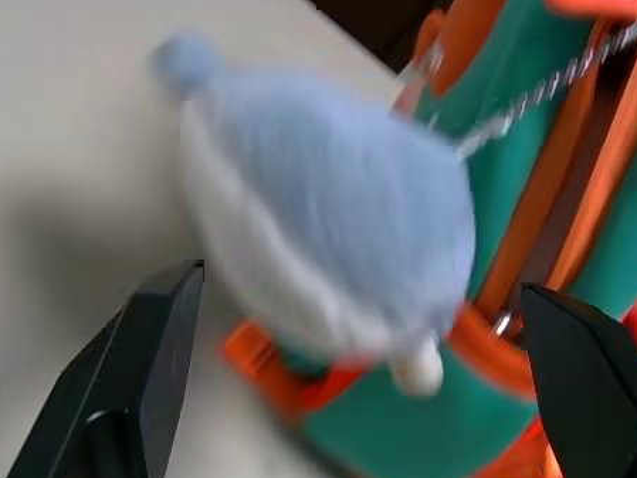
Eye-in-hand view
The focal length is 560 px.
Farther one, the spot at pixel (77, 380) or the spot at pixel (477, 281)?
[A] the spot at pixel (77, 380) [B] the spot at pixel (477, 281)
[B] the spot at pixel (477, 281)
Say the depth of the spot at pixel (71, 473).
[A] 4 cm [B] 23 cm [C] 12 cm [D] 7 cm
[D] 7 cm
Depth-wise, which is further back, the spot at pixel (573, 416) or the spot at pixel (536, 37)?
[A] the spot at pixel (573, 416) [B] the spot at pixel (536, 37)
[B] the spot at pixel (536, 37)
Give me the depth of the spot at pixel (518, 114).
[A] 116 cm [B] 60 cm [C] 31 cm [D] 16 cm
[D] 16 cm
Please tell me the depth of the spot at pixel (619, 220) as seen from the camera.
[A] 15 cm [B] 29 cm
[A] 15 cm
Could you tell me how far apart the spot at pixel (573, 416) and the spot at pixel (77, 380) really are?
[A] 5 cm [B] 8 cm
[B] 8 cm
